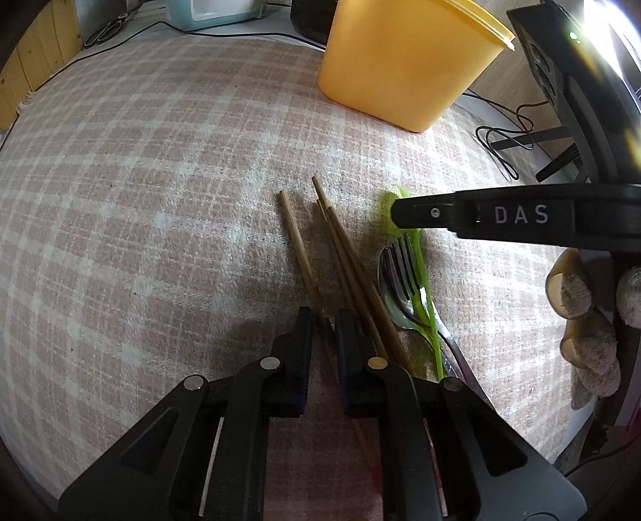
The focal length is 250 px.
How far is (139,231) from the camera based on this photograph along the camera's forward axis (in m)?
0.115

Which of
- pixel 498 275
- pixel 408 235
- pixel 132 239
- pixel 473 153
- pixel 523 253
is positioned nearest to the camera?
pixel 132 239

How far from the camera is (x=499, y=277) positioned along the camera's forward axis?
175 mm

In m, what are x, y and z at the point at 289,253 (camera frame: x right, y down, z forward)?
(-0.017, 0.000, 0.135)

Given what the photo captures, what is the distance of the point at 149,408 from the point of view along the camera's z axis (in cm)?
8.6

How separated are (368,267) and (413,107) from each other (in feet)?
0.483

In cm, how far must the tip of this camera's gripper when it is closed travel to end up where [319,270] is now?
2.6

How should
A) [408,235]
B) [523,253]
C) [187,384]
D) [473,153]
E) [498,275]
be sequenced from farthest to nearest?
1. [473,153]
2. [523,253]
3. [498,275]
4. [408,235]
5. [187,384]

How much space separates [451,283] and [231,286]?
0.470 feet

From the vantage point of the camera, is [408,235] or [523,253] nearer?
[408,235]

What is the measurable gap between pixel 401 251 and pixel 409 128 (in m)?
0.132

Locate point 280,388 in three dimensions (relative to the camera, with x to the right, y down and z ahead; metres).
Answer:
(-0.013, 0.042, 0.069)

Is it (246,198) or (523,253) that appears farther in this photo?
(523,253)

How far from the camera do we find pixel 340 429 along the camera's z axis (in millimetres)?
109

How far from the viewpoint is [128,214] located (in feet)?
0.380

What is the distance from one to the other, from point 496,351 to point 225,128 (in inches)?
10.57

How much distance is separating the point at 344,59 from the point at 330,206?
0.403 feet

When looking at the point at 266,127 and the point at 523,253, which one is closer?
the point at 266,127

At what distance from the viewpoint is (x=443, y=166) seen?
0.201 meters

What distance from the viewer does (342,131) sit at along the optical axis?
18.0 centimetres

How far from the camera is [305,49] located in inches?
8.76

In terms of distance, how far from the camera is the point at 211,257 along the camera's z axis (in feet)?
0.403

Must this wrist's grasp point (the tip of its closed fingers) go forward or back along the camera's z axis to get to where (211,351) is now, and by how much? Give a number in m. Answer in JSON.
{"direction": "back", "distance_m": 0.023}

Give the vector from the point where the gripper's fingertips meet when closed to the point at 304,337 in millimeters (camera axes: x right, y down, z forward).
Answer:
(-6, -2, -38)

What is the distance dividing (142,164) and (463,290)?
0.244 metres

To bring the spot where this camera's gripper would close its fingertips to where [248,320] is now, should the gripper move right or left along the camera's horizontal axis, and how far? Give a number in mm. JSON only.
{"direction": "left", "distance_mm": 36}

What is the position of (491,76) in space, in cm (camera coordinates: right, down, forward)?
(32.7, -34.0, 29.2)
